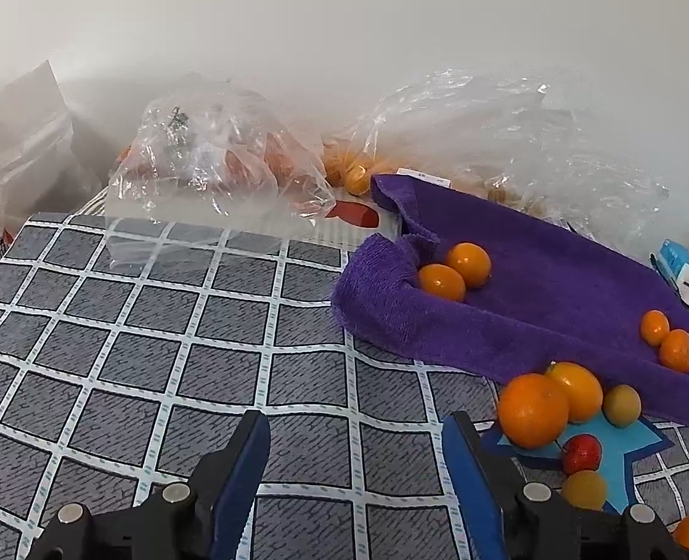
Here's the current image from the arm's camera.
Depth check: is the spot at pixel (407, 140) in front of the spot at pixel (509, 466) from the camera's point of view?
Nope.

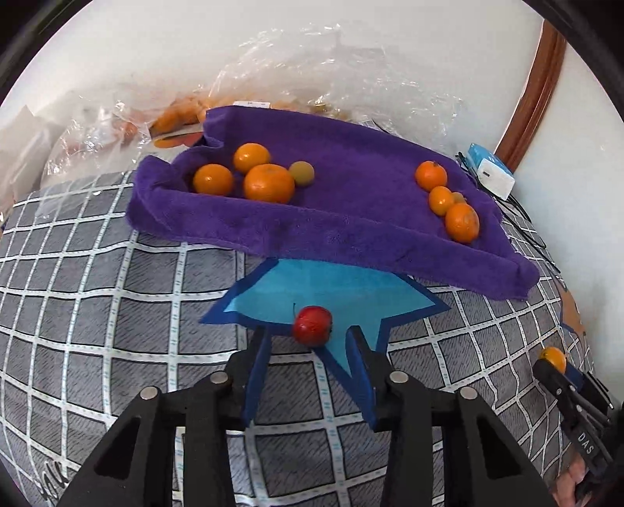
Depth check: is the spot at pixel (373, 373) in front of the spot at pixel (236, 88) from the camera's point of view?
Yep.

